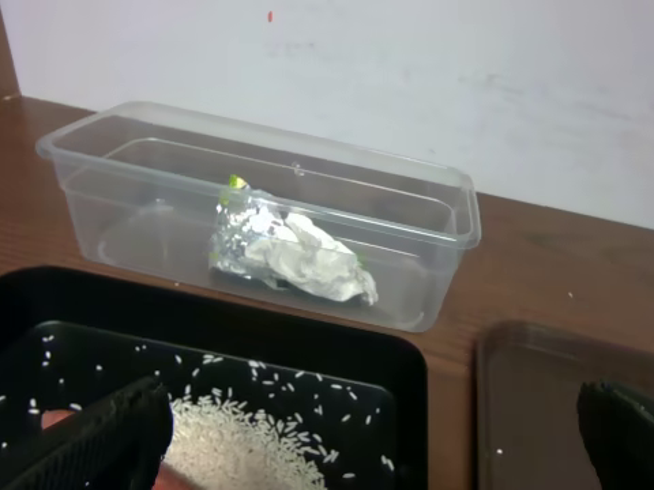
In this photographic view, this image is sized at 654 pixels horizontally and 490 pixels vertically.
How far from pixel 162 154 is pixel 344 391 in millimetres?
288

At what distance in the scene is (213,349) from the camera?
0.309 m

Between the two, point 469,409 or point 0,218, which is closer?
point 469,409

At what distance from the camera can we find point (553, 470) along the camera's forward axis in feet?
0.850

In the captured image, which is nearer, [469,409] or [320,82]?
[469,409]

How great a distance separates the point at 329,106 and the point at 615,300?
0.414 meters

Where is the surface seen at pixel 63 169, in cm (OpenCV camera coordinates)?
(-18.7, -5.4, 33.5)

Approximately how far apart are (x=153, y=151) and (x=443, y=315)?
1.021ft

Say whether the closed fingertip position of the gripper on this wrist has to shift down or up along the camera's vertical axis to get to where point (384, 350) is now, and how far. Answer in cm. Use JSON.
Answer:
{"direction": "down", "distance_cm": 3.6}

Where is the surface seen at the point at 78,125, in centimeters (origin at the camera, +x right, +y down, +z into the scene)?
(-19.4, -9.4, 36.8)

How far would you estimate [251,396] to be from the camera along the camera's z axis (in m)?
0.283

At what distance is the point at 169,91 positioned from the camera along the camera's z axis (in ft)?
2.057

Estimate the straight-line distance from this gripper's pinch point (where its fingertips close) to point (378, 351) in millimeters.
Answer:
202

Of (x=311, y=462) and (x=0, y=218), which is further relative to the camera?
(x=0, y=218)

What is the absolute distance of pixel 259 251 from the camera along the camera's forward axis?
0.336 metres

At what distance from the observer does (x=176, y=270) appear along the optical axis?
14.35 inches

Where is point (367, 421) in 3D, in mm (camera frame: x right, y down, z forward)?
(26, 111, 277)

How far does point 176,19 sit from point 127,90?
0.127m

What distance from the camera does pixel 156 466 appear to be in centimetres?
9.4

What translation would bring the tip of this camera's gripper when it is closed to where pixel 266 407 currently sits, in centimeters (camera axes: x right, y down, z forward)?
(-4.6, 6.7, 18.3)

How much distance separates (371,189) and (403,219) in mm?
43

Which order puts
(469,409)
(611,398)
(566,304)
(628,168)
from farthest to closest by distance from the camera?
(628,168) → (566,304) → (469,409) → (611,398)

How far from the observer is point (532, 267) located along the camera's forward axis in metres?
0.457

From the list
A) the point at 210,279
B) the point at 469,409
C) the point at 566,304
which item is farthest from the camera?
the point at 566,304

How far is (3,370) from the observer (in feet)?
0.928

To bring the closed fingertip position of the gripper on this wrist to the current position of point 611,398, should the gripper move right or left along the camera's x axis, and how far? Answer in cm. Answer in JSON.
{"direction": "right", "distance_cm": 4.5}

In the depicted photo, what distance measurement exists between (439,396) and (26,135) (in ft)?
1.861
